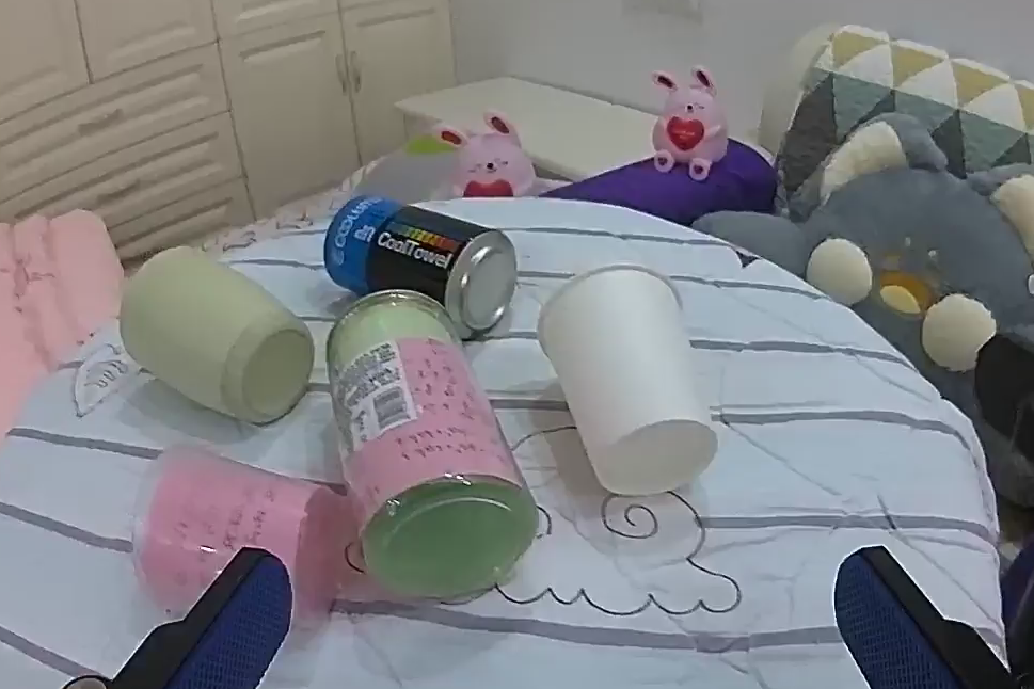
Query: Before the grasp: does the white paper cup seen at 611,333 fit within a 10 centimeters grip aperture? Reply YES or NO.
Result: YES
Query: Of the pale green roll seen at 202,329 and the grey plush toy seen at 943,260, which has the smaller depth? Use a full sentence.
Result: Of the pale green roll seen at 202,329 and the grey plush toy seen at 943,260, the camera is closer to the pale green roll.
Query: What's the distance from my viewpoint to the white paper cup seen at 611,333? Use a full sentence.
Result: Relative to the camera, the white paper cup seen at 611,333 sits at a depth of 28.0 centimeters.
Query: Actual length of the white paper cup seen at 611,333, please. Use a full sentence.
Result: The overall length of the white paper cup seen at 611,333 works out to 10.2 centimeters.
